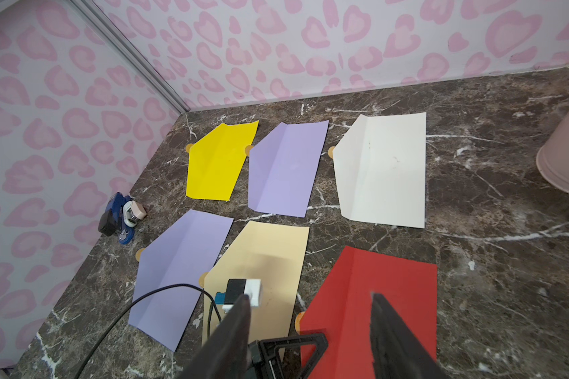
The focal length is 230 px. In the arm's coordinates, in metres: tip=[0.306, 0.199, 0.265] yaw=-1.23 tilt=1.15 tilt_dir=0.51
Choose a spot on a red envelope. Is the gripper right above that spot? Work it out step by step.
Red envelope: pixel (363, 273)
Going straight down, the gripper lands at: (378, 345)
Offset right in the image ≈ -0.006 m
Offset up in the image ≈ 0.082 m
Image right, in the arm's axes = (cos(yaw), sin(yaw)) = (cos(-1.23), sin(-1.23)) = (0.334, -0.942)
Image up, in the arm's axes = (-sin(yaw), cos(yaw)) = (0.942, 0.334)
Move = offset right × image right + offset up × image up = -0.006 × (0.334, -0.942) + 0.082 × (0.942, 0.334) = (0.075, 0.033) m
Goal = tip + move = (0.306, 0.199) + (0.075, 0.033) = (0.381, 0.232) m
Length of the move = √(0.075² + 0.033²) = 0.082 m
Lined up (within 0.02 m)? 0.082 ≥ 0.02, so no
